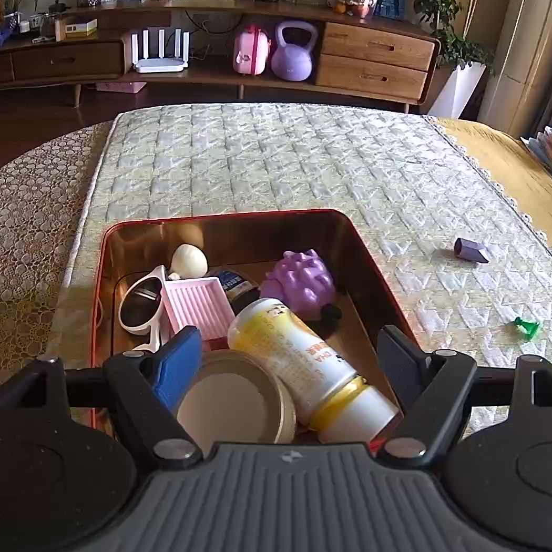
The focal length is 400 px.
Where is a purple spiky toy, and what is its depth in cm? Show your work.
Pixel: (303, 280)
Edge pixels: (274, 266), (334, 299)
Size in pixels = √((334 - 274)² + (299 - 266)²) = 68 px
Actual size ≈ 4.7 cm
Distance from the camera = focal length · actual size / size in pixels = 400 · 4.7 / 68 = 27.6 cm
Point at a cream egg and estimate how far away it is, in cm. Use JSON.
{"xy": [188, 259], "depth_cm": 28.0}
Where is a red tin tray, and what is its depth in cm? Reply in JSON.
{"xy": [368, 257], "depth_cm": 27.0}
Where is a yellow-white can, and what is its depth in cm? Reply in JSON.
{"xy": [305, 362], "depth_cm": 21.2}
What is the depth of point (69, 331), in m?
0.258
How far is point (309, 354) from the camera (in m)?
0.215
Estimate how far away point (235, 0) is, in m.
1.522
